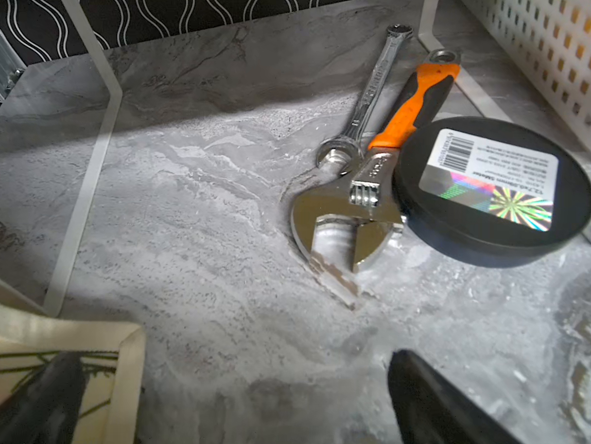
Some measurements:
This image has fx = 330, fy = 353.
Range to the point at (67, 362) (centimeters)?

approximately 8.6 centimeters

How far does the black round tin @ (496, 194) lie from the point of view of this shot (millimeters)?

approximately 177 millimeters

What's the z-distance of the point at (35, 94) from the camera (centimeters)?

approximately 28.9 centimeters

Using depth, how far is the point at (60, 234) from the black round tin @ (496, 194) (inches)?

approximately 9.9 inches

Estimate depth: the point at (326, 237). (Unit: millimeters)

approximately 181 millimeters

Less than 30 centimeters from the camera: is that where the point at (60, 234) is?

yep

